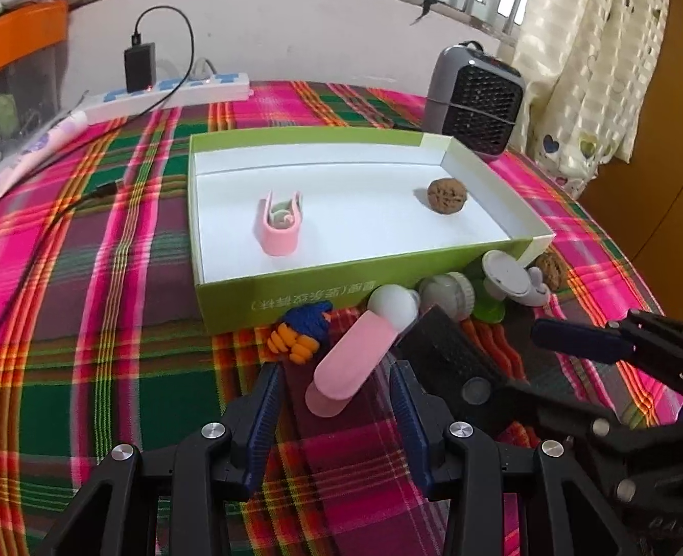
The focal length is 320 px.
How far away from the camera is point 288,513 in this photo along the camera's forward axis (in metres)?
0.092

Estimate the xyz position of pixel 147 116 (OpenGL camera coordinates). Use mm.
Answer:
(-235, 200, -295)

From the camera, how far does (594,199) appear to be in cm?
76.9

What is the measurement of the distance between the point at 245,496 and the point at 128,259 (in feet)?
0.496

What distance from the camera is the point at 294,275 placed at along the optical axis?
0.123m

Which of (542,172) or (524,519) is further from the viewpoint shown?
(542,172)

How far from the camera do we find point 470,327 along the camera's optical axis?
6.56 inches

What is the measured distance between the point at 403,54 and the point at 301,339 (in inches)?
24.96

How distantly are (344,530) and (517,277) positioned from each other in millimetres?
153

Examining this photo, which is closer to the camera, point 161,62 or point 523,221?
point 523,221

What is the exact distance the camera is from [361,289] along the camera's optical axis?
0.486 ft

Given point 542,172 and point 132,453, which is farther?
point 542,172

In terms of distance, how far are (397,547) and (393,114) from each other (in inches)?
18.61

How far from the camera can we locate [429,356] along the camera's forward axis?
13.4 centimetres

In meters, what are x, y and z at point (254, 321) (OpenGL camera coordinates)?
(-0.039, -0.019, -0.137)

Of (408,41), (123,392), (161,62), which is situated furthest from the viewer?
(408,41)

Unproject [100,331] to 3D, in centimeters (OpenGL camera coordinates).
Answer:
(-12.1, -2.5, -12.2)

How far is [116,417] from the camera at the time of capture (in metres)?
0.099

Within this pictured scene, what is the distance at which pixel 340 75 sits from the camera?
1.714 ft

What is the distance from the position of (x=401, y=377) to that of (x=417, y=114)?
455 mm

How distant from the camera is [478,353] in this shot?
0.126m

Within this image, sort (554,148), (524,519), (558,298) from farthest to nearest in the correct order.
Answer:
(554,148), (558,298), (524,519)

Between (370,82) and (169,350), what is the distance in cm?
61.8
